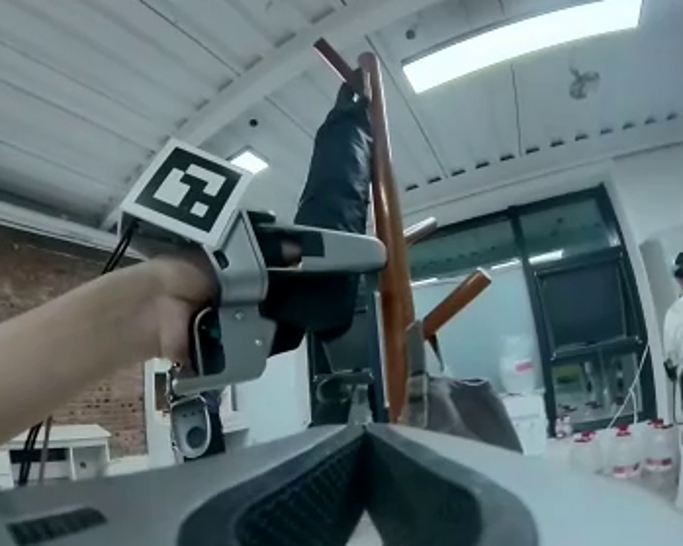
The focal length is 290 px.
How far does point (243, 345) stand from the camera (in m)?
0.167

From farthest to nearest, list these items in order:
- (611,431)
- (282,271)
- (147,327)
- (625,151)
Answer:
(625,151)
(611,431)
(282,271)
(147,327)

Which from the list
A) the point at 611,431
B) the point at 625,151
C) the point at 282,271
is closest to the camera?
the point at 282,271

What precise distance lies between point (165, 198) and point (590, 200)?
322.8 centimetres

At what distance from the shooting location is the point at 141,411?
2457 mm

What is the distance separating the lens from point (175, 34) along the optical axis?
1152 mm

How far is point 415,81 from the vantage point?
116.9 centimetres

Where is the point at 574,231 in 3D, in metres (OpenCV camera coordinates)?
(2.150, -0.401, 2.239)

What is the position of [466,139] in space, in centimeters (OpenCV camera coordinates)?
(94.7, -103.4, 202.7)

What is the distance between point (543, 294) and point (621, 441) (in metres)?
1.337

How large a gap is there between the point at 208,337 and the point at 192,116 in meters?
2.021

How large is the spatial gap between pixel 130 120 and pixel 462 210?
276.5cm

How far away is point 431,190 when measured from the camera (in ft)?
8.629

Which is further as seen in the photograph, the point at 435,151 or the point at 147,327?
the point at 435,151

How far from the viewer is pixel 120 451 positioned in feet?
7.153

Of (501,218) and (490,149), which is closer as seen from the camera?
(490,149)

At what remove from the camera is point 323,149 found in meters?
0.290

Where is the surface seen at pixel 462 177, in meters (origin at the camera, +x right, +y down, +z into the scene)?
(1.099, -0.889, 2.482)

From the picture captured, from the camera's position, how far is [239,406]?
332.6 cm

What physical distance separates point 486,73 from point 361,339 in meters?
2.615

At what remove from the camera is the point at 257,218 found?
0.612ft

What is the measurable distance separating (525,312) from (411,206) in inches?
56.12

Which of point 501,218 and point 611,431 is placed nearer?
point 611,431
